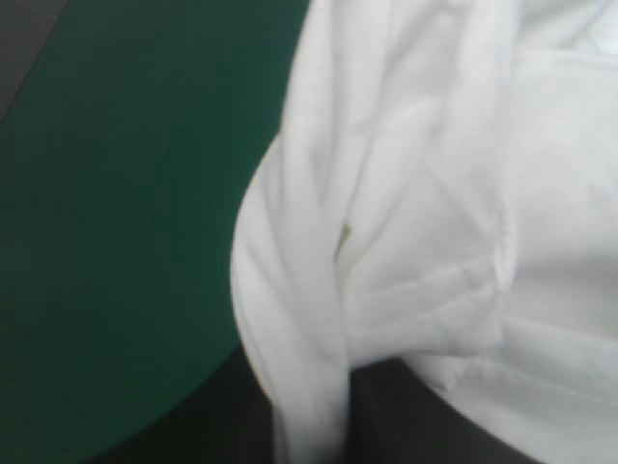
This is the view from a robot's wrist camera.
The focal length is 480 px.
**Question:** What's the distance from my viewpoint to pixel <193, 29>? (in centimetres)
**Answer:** Roughly 33.4 centimetres.

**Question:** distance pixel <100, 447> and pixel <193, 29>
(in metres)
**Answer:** About 0.277 metres.

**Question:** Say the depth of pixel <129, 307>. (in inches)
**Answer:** Somewhere near 12.1 inches.

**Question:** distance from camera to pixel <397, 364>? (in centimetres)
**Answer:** Around 8.8 centimetres.

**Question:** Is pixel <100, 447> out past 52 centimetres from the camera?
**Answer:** No

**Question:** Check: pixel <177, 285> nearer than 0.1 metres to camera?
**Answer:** No

